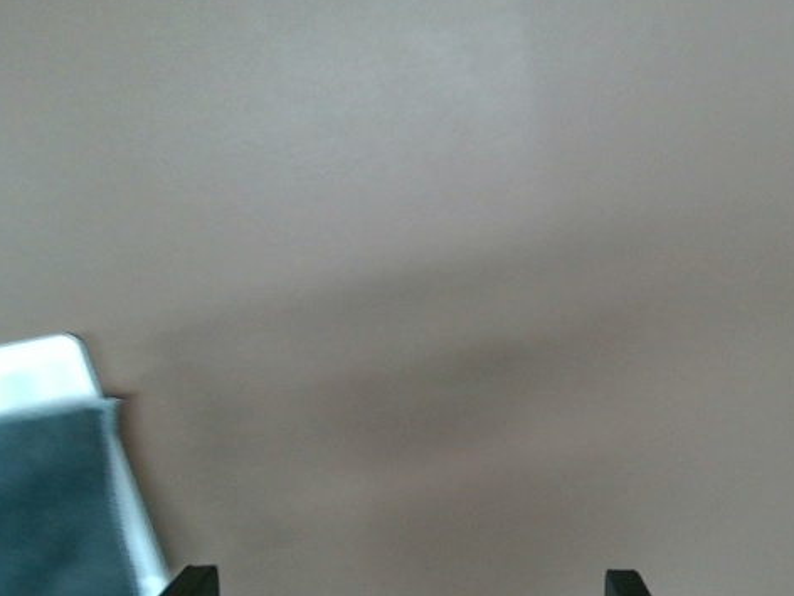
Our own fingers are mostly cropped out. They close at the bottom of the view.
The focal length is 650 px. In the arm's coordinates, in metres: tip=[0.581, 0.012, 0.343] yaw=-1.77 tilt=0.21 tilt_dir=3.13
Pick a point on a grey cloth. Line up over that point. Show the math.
Grey cloth: at (21, 546)
Spot straight below the gripper: (424, 285)
Error right in the image ≈ -0.280 m
Error up in the image ≈ -0.151 m
Image right, in the arm's axes = (cos(yaw), sin(yaw)) = (cos(-1.77), sin(-1.77)) = (-0.198, -0.980)
Image up, in the arm's axes = (-sin(yaw), cos(yaw)) = (0.980, -0.198)
Move = error right · image right + error up · image up = -0.280 · (-0.198, -0.980) + (-0.151) · (0.980, -0.198) = (-0.093, 0.304) m
New position = tip + move = (0.581, 0.012) + (-0.093, 0.304) = (0.488, 0.316) m
Distance to move = √((-0.093)² + 0.304²) = 0.318 m
Lined up to begin with (within 0.02 m)? 0.318 ≥ 0.02, so no
